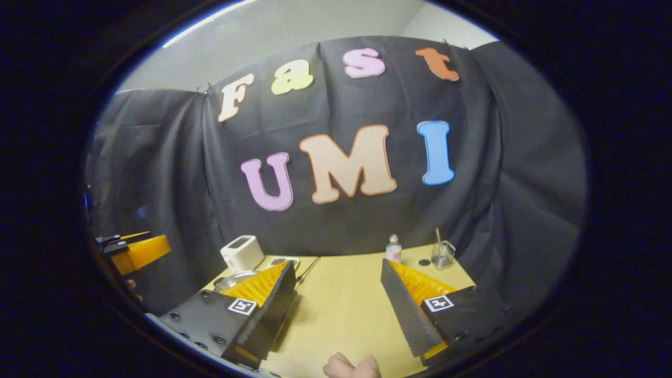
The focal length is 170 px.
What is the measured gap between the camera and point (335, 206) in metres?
0.738

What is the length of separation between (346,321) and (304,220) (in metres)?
0.533

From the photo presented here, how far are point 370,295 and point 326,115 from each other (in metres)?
0.825

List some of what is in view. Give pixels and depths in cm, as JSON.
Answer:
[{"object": "wooden table", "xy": [336, 309], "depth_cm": 44.3}]

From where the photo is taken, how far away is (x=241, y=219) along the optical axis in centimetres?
82.3

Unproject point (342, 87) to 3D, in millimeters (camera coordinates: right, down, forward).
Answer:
(25, -535, 619)

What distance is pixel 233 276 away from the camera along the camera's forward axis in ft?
1.496

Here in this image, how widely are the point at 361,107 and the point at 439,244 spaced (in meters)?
0.722

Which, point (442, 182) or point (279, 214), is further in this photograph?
point (279, 214)

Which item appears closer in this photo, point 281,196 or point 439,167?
point 439,167

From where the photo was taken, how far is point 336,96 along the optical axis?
63.1cm

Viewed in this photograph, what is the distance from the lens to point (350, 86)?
613 millimetres

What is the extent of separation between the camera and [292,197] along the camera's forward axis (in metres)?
0.755

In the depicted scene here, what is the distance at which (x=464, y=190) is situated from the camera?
0.619 m

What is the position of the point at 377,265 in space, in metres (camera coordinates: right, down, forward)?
(0.179, 0.361, 0.665)

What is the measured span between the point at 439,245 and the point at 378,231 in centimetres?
28.9

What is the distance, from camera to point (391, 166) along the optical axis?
2.175 ft

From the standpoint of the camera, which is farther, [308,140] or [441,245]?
[308,140]
